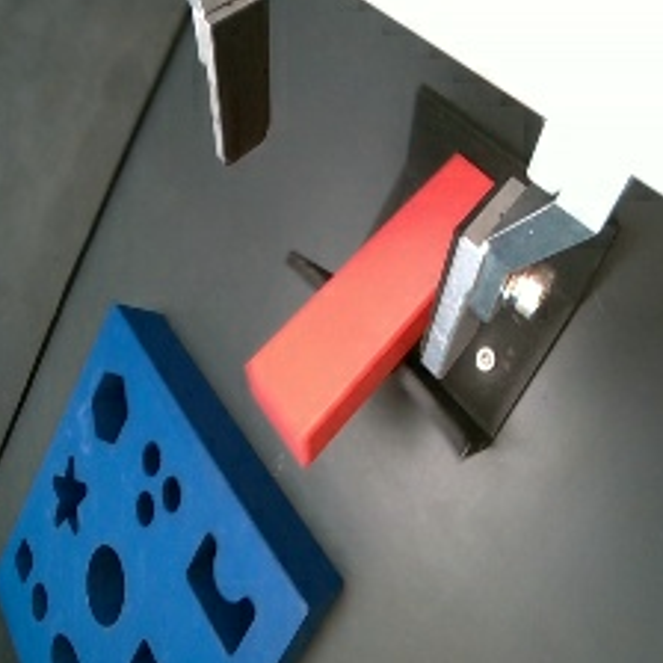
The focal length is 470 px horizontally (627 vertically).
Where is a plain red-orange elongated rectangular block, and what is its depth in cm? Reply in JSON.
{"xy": [335, 353], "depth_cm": 21.1}
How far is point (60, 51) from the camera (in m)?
0.407
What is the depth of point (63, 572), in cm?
36.2
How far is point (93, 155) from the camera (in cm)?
43.7
